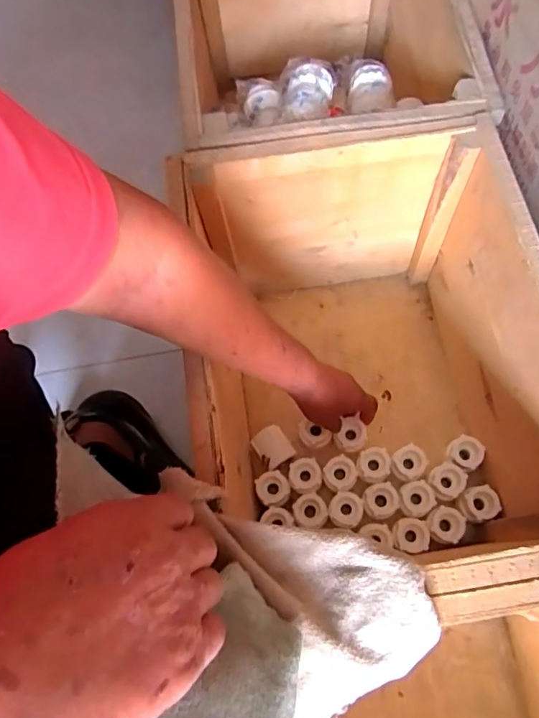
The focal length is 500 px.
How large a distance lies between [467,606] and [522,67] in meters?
0.501

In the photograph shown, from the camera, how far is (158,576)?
18.5 cm

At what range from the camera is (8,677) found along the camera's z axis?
0.134 m

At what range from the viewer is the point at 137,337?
2.323 ft

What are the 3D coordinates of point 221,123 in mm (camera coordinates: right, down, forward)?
(-45, -230, 501)

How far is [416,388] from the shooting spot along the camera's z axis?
0.647 m

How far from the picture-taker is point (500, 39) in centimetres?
52.2

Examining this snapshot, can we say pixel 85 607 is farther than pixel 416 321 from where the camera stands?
No

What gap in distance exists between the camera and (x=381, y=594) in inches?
12.79

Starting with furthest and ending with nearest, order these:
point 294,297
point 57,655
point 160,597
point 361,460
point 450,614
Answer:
1. point 294,297
2. point 361,460
3. point 450,614
4. point 160,597
5. point 57,655

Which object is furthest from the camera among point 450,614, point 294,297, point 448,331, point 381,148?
point 294,297

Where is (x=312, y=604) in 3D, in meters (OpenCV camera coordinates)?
(0.029, 0.162, 0.322)

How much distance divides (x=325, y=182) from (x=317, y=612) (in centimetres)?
40.7

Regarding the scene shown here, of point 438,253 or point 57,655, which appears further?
point 438,253

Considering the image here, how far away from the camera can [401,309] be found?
0.688 m

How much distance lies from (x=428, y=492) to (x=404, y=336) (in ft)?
0.703

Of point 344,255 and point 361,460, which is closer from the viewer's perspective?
point 361,460

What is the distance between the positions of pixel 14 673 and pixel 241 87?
628 millimetres

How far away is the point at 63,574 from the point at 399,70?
32.94 inches

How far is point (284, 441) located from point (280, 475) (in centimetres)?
4.4

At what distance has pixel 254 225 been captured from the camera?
57.5 cm

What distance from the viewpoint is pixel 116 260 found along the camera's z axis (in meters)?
0.265

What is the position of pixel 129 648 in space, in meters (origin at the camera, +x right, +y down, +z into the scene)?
(-0.045, 0.095, 0.163)
